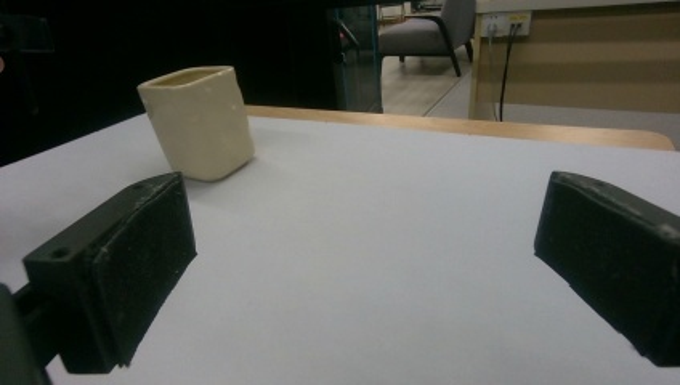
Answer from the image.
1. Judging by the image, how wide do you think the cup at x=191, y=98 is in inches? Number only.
3.8
